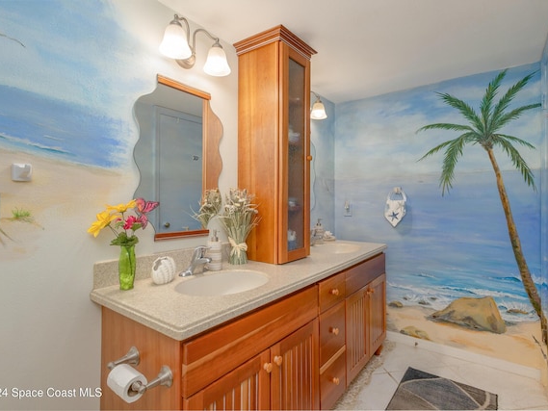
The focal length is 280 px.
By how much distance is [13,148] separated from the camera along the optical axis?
103 centimetres

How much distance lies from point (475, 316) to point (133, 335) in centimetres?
248

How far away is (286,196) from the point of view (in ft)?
5.69

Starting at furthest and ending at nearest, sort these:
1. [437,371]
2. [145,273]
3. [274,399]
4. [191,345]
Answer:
[437,371], [145,273], [274,399], [191,345]

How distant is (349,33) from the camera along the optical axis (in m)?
1.74

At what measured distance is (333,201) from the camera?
2934 millimetres

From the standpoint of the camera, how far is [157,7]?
1457mm

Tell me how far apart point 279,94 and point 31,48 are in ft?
3.66

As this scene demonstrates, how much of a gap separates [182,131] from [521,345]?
9.23 feet

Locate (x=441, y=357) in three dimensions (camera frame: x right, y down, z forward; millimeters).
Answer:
(1382, 1253, 2300)

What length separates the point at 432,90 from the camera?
7.96 ft

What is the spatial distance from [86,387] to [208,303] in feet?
2.26

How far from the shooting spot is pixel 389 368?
216cm

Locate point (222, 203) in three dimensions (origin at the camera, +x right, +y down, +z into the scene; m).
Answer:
(-0.32, -0.01, 1.79)

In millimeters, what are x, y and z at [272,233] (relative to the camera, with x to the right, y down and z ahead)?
(-10, 170, 1723)

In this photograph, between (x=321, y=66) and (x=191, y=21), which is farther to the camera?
(x=321, y=66)

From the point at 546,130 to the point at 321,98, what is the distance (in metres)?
1.73

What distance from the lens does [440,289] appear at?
238 cm

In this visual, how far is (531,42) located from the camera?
1823mm

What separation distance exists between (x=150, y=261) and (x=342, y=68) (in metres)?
1.93

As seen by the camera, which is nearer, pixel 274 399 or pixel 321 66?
pixel 274 399

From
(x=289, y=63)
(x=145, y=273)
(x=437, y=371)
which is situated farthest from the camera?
(x=437, y=371)
